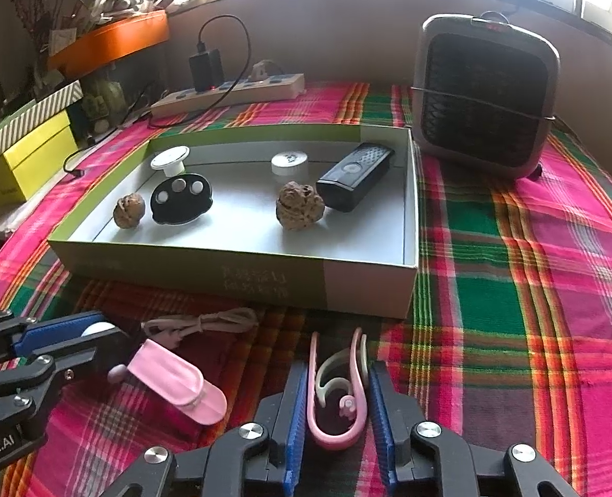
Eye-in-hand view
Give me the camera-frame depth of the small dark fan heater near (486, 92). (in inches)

Roughly 7.4 inches from the viewpoint.

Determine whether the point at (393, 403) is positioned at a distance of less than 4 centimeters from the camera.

No.

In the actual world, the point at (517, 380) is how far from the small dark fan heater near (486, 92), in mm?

They're about 199 millimeters apart.

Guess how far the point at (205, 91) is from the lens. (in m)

About 0.450 meters.

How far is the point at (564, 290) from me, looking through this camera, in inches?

About 5.5 inches.

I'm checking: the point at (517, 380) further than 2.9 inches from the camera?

Yes.

